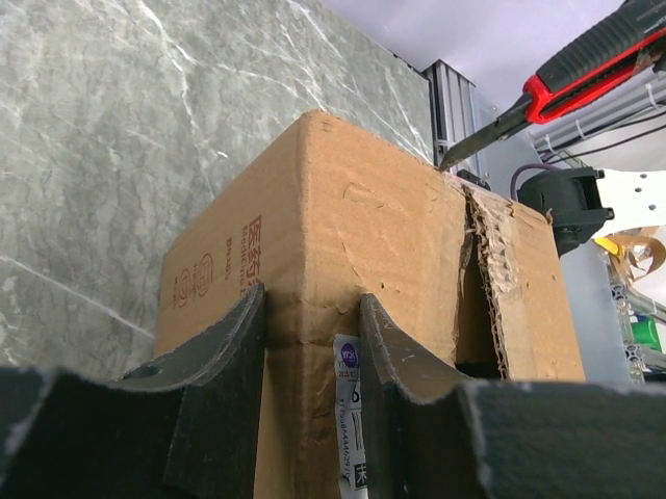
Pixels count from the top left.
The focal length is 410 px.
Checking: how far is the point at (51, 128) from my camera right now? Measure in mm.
The camera is 266 millimeters from the point at (51, 128).
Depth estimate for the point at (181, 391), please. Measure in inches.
The depth is 2.4 inches.
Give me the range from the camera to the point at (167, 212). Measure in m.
Maybe 0.299 meters.
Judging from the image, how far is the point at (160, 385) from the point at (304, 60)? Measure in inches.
Around 17.3 inches.
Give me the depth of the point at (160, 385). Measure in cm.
Maybe 6.5 centimeters.
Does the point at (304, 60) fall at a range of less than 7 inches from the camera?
no
